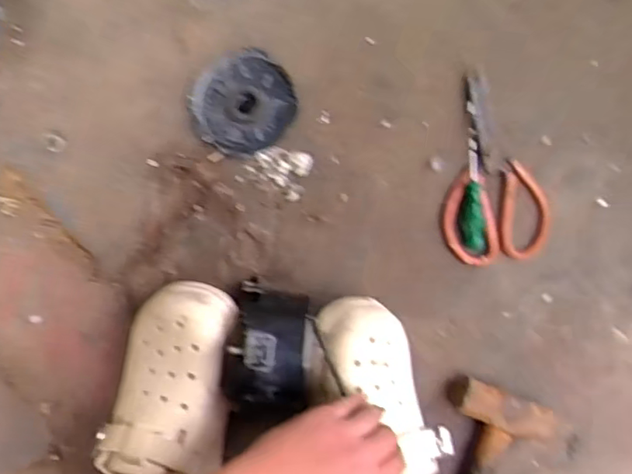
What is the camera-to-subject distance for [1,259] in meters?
0.546

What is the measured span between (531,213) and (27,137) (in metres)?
0.507

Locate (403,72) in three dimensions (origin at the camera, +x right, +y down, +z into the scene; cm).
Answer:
(9.0, -17.0, 57.9)

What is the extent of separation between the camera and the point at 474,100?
578 mm

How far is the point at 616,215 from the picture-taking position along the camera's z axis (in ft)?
2.055

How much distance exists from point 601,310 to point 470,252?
6.51 inches

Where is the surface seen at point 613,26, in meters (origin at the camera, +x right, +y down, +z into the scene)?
(0.340, -0.240, 0.640)

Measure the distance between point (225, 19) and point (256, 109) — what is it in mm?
95

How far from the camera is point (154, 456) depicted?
45.7 centimetres

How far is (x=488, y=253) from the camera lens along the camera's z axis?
576 mm

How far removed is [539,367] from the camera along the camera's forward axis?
0.606m

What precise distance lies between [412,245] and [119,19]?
0.367 m

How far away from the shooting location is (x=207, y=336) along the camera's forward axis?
47.2 cm

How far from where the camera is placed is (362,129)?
1.886 ft

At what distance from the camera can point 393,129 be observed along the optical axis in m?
0.578

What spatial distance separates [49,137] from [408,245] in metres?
0.372

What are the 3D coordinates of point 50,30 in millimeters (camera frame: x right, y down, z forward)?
(-257, -200, 543)

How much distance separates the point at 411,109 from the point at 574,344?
305mm
